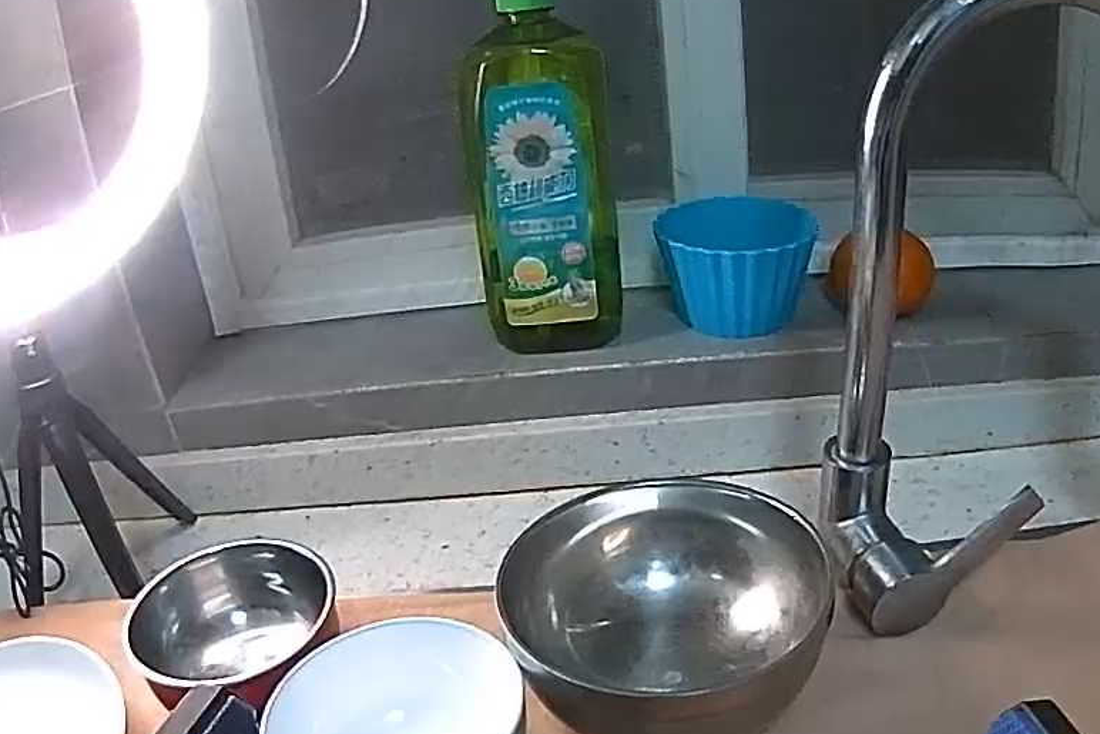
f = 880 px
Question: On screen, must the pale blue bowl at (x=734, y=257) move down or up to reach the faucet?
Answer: Down.

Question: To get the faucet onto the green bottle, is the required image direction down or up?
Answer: Up.

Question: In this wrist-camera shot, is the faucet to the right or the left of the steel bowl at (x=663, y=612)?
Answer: Right.

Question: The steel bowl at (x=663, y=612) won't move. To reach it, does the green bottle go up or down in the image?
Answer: Down.

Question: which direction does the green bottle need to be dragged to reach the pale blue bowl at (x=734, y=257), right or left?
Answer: Right.

